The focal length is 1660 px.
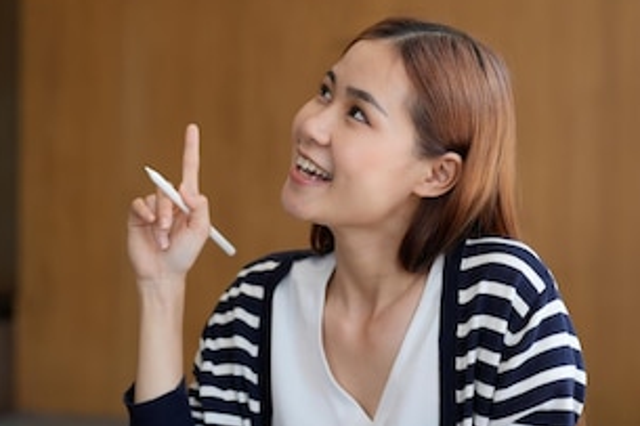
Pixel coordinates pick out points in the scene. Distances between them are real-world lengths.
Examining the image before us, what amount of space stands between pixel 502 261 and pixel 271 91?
2326 mm

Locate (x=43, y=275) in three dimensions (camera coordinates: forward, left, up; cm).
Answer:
(458, 77, -17)

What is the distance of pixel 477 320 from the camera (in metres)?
2.11

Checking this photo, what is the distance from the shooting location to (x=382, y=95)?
2.20m

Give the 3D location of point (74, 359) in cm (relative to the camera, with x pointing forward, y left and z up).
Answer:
(457, 68, -41)

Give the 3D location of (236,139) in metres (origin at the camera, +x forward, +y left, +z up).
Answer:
(4.45, 0.22, 0.20)

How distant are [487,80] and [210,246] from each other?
2.27 metres

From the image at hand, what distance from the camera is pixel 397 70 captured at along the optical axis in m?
2.20

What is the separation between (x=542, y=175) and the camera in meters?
4.25

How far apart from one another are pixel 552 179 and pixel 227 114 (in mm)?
874

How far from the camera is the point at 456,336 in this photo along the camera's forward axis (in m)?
2.13

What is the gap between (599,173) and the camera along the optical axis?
422 cm

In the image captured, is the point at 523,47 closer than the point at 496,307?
No

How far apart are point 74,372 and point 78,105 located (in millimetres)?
737

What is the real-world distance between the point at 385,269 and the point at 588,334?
81.5 inches

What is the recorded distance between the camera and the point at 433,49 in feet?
7.24

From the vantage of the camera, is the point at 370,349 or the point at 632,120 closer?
the point at 370,349

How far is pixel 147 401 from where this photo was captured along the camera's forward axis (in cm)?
210

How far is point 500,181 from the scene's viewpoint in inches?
88.8

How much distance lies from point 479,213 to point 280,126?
7.23ft
